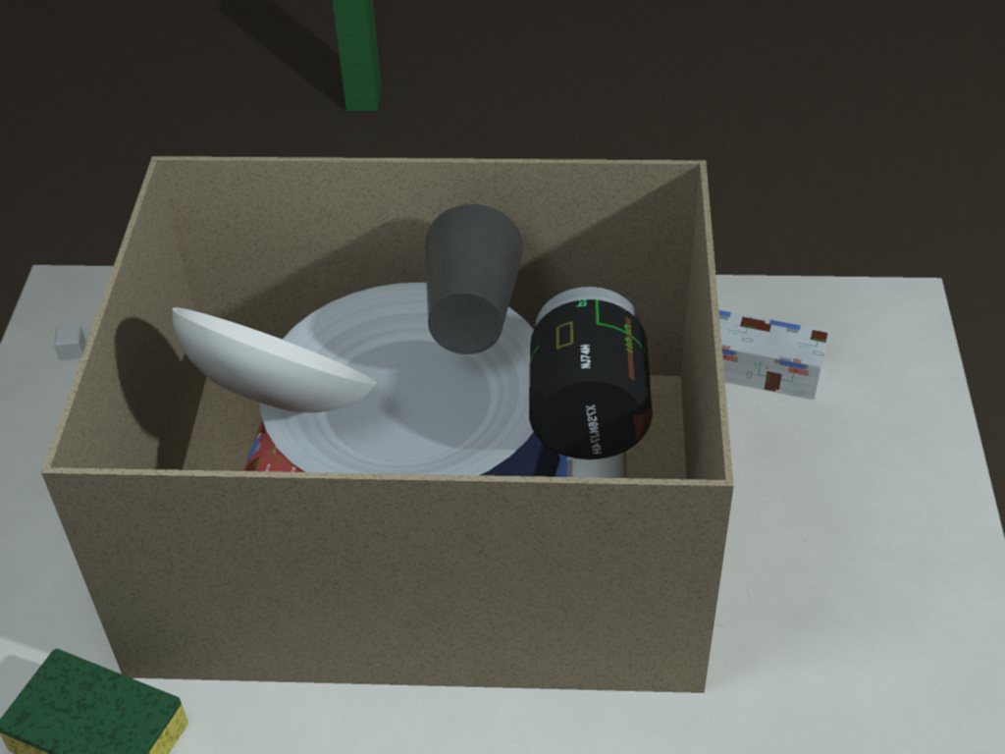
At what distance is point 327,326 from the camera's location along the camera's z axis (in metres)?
1.04

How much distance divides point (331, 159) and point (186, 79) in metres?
1.94

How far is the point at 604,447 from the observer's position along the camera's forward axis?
36.42 inches

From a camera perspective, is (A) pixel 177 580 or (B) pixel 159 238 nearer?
(A) pixel 177 580

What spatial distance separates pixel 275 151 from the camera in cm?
267.2

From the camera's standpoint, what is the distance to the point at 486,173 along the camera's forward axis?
1029 mm

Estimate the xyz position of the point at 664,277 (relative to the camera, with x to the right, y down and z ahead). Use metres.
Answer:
(0.124, -0.076, 1.094)

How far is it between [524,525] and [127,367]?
312 mm

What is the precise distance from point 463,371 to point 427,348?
0.04 m

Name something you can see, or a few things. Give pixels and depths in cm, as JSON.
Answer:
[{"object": "plate", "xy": [411, 394], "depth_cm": 101.0}, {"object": "jar", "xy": [589, 375], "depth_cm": 89.0}]

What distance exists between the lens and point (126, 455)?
97.4cm

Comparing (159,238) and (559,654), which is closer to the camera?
(559,654)

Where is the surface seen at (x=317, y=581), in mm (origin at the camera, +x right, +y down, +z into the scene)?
(-116, 128, 895)

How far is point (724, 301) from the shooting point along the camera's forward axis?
1235 millimetres

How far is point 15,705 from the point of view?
36.96 inches

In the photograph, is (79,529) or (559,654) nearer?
(79,529)

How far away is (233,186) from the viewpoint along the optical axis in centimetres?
104.9

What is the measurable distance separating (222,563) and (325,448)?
4.74 inches
